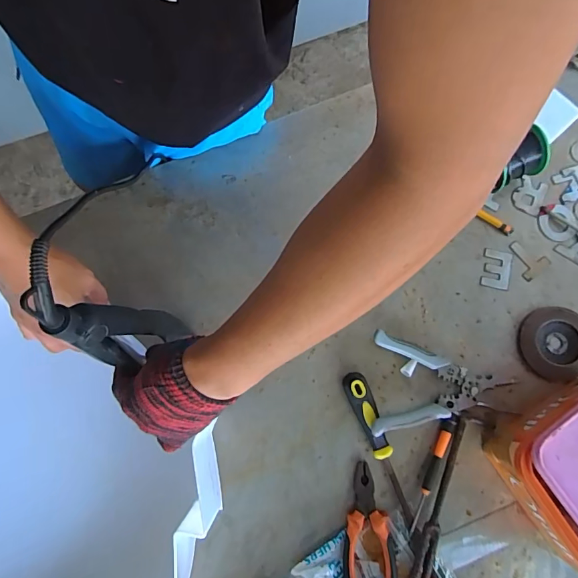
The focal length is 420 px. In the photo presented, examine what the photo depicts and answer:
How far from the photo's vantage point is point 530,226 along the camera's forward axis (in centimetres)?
59.0

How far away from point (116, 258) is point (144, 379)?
0.826ft

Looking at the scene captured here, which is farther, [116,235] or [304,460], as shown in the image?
[116,235]

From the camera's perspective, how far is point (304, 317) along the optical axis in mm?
295

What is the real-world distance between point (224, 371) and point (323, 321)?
101mm

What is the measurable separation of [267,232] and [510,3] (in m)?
0.445

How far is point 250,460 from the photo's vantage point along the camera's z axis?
1.684ft

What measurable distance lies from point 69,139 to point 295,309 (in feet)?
1.812

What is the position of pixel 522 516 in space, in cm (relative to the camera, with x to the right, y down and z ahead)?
(29.0, 28.2, 51.0)

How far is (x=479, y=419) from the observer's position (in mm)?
535

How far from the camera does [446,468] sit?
50.8cm

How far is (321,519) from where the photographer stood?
1.637 feet

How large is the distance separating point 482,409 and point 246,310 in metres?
0.377

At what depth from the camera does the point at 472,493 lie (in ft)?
1.677

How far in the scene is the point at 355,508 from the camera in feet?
1.633

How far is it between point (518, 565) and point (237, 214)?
0.571 m

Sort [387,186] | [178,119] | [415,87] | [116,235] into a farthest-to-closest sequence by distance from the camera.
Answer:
[116,235]
[178,119]
[387,186]
[415,87]

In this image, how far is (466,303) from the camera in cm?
56.7

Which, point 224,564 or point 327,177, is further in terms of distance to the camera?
point 327,177

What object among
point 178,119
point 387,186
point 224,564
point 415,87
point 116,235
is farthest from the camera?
point 116,235

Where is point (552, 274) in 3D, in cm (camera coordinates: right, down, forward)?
(35.6, -1.8, 57.5)

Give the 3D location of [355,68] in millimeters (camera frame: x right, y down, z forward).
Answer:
(229, -762, 1501)

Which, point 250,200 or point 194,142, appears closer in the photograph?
point 194,142
